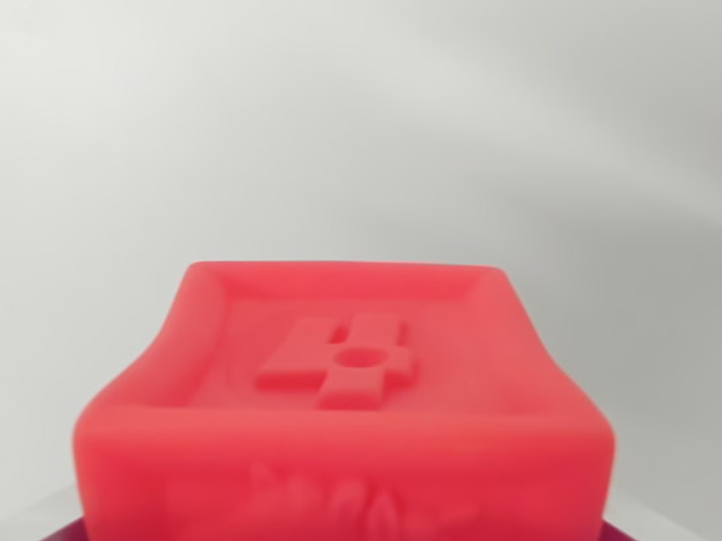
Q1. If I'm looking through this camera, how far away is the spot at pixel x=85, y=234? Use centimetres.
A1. 25.4 centimetres

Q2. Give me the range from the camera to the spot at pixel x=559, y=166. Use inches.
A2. 9.8 inches

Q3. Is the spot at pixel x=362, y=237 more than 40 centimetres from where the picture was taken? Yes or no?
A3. no

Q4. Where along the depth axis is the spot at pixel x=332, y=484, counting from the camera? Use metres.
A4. 0.072 metres

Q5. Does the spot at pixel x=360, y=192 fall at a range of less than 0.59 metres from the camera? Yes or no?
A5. yes

